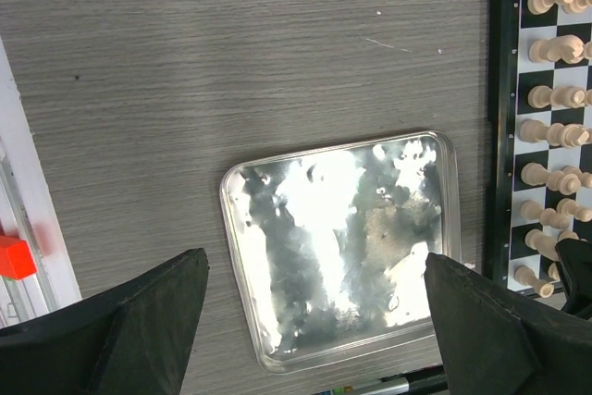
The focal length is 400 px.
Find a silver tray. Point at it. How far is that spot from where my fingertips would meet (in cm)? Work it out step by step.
Where the fingertips would meet: at (313, 259), depth ≈ 14.9 cm
Silver tray: at (240, 228), depth ≈ 30.6 cm
Forward = object depth - fingertip depth = 30.6 - 14.9 = 15.7 cm
Right of the fingertips ≈ -5.9 cm
Down from the fingertips ≈ -0.4 cm
Distance = sqrt(forward^2 + right^2 + down^2) = sqrt(15.7^2 + (-5.9)^2 + (-0.4)^2) = 16.8 cm
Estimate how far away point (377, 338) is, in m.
0.362
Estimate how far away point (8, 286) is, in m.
0.308
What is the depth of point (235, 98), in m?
0.281
